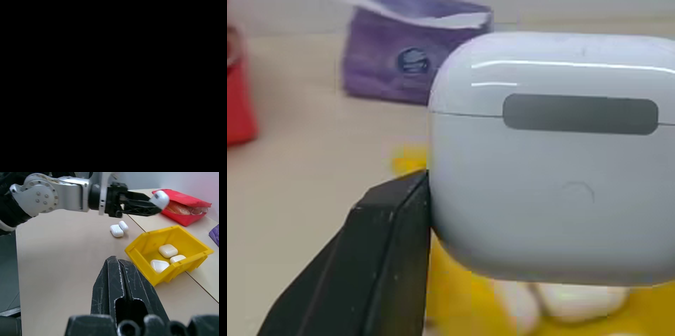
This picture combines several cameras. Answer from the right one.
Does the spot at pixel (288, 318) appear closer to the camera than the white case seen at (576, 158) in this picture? Yep.
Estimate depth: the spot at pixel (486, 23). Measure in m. 0.446 m.
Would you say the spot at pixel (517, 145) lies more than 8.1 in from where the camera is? Nope.
